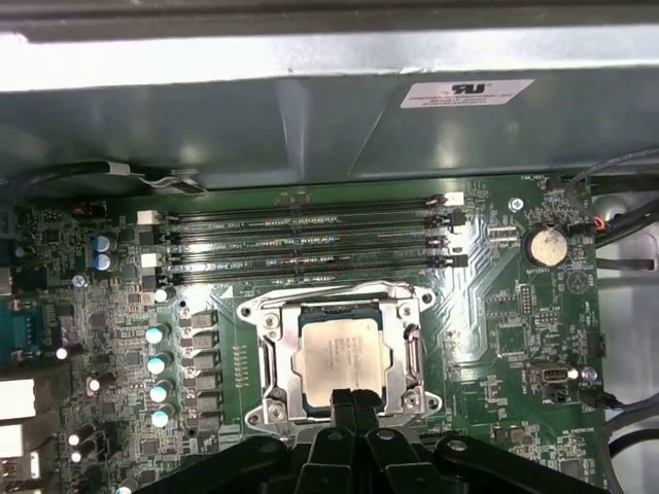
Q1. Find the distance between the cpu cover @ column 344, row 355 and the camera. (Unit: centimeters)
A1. about 20.4 cm

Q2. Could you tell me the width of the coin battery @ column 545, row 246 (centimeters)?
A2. about 2.4 cm

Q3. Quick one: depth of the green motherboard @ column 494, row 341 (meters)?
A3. about 0.217 m

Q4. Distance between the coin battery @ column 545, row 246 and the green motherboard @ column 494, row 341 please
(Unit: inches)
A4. about 2.2 in

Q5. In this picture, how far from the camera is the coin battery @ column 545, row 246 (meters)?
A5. about 0.213 m

